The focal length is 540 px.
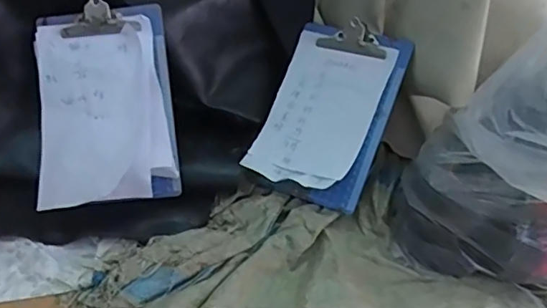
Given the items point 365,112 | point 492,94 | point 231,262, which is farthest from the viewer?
point 365,112

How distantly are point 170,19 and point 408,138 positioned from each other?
13.41 inches

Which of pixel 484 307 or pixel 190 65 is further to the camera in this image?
pixel 190 65

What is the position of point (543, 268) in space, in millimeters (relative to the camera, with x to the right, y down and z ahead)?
(271, 116, 547)

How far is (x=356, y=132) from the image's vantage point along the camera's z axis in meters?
0.647

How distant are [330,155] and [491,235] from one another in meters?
0.199

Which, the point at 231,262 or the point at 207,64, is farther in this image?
the point at 207,64

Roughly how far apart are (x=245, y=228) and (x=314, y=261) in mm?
87

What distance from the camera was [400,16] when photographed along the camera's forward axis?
2.169 feet

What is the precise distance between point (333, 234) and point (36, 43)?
0.410m

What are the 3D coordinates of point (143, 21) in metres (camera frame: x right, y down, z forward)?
(-0.146, -0.149, 0.611)

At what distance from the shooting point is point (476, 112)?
539 mm

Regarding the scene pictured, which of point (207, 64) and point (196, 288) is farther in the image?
point (207, 64)

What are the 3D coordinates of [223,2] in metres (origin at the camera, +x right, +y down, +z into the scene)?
(-0.063, -0.188, 0.679)

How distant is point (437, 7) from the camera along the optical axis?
61.3cm

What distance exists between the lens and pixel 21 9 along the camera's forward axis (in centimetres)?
62.0

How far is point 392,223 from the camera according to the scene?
66.1cm

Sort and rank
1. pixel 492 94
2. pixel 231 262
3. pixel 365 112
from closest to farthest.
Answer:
pixel 492 94, pixel 231 262, pixel 365 112

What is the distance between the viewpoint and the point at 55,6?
63.5 cm

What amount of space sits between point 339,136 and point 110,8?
0.991 feet

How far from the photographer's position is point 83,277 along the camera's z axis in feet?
1.845

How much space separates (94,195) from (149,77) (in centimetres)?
14.7

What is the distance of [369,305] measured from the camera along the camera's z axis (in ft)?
1.848
